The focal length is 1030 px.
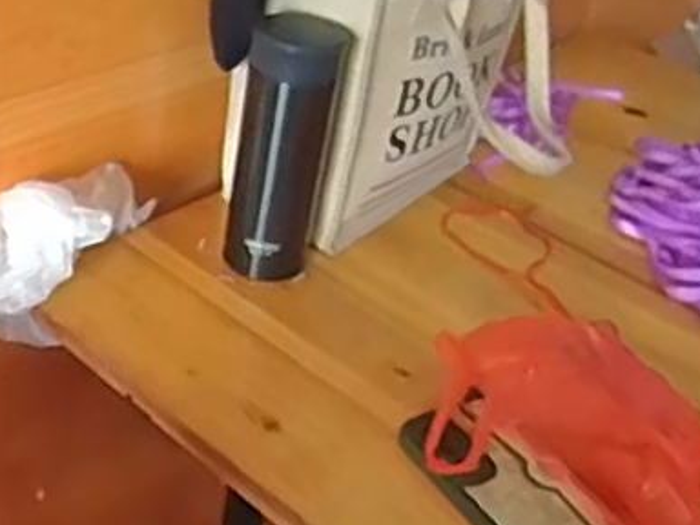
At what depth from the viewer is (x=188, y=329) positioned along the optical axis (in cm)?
70.9

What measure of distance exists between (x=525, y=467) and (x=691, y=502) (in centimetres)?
9.7

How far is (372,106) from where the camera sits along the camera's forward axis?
771 mm

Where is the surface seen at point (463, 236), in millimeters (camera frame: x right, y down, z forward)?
(92, -23, 881)

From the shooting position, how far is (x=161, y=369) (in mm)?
669

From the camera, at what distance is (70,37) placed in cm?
69.8

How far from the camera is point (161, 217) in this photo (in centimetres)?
81.9

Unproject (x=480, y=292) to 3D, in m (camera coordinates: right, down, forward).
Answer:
(0.096, 0.022, 0.806)

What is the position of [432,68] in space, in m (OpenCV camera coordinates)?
(0.060, -0.148, 0.790)

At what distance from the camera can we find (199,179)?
865mm

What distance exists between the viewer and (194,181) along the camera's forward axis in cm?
86.5

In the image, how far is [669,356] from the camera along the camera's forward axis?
794 mm

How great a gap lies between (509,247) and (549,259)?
3.6 centimetres

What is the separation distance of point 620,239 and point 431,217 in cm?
16.1

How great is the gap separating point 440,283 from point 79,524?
0.42m

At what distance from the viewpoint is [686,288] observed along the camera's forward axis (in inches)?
34.06

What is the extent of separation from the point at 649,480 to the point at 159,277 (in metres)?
0.36
